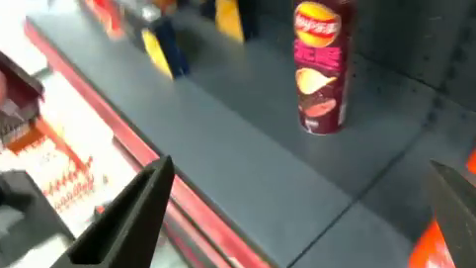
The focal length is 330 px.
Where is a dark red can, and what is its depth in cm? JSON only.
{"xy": [323, 16], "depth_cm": 31.9}
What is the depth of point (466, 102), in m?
0.399
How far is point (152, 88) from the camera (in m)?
0.560
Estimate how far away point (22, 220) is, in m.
0.494
